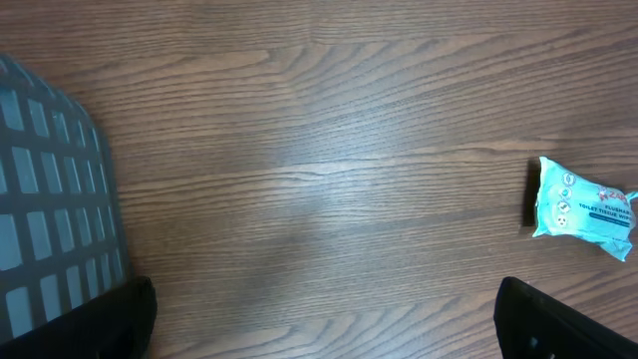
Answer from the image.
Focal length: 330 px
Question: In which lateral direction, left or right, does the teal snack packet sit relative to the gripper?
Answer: I'm going with right.

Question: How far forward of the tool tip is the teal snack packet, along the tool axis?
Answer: Something like 22.0 cm.

